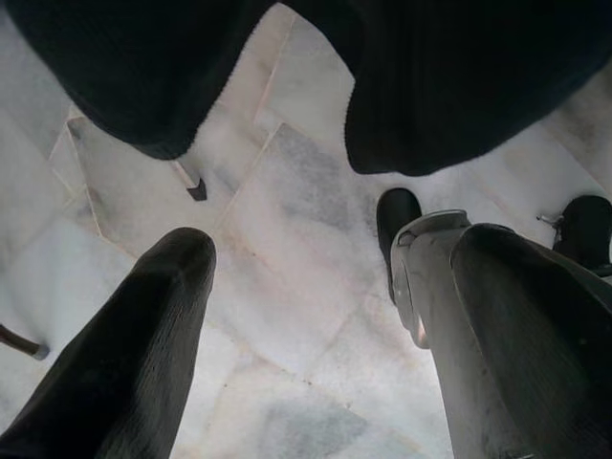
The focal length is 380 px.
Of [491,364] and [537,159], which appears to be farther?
[537,159]

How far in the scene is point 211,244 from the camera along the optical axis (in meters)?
0.103

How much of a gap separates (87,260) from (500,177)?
0.683 metres

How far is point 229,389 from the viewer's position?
66.8 centimetres

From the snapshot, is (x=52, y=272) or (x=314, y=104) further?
(x=52, y=272)

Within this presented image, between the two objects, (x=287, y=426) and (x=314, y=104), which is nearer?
(x=314, y=104)

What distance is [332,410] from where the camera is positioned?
2.132ft

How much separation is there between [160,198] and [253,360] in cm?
31.3

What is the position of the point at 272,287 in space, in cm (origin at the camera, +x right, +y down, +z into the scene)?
(-5.9, 8.9, 63.2)

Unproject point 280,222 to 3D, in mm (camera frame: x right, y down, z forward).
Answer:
(-44, -16, 613)

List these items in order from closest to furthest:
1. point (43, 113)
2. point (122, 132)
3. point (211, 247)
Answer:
1. point (122, 132)
2. point (211, 247)
3. point (43, 113)

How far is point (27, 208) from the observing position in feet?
2.161

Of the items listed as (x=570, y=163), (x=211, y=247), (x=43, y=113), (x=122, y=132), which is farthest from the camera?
(x=43, y=113)

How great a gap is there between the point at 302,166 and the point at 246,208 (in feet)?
0.368

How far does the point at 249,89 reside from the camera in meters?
0.583

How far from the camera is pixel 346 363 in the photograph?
63.4 centimetres

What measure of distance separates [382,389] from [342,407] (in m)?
0.074

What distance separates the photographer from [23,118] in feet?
2.071

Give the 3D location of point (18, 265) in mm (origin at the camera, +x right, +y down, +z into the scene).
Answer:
(-516, 58, 680)

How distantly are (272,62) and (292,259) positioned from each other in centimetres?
30.2

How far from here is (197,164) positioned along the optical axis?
61.1 cm

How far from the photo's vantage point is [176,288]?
0.234 ft

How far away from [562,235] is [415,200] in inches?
8.63
